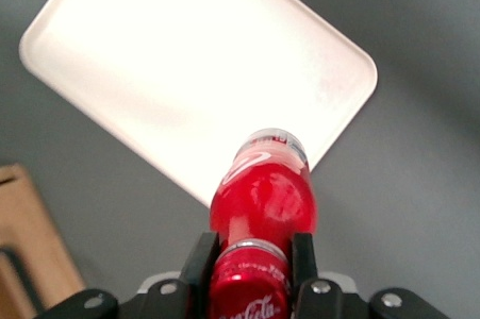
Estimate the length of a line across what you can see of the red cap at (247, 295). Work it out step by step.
Real span ≈ 2.4 cm
Edges: (209, 295), (287, 295)
Span in pixels = 287 - 209 = 78 px
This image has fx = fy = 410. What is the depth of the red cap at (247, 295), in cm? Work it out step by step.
Distance from the camera = focal length × real span / span in pixels = 410 × 2.4 / 78 = 12.6 cm
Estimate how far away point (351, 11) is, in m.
0.511
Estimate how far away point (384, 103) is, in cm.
51.9
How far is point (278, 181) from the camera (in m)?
0.176
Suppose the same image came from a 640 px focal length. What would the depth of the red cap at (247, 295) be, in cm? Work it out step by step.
Distance from the camera = focal length × real span / span in pixels = 640 × 2.4 / 78 = 19.7 cm
